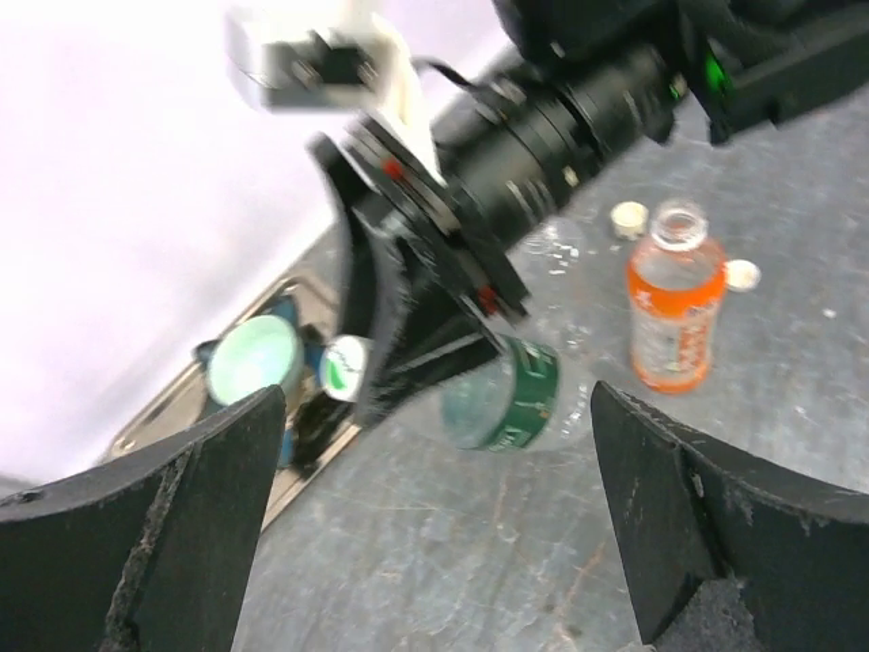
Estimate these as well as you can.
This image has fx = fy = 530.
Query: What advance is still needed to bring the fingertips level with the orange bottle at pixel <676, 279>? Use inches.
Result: Approx. 6.2in
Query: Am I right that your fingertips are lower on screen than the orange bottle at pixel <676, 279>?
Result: Yes
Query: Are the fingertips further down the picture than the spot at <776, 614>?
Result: No
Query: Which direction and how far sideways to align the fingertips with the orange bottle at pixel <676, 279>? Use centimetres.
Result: Right 15.1cm
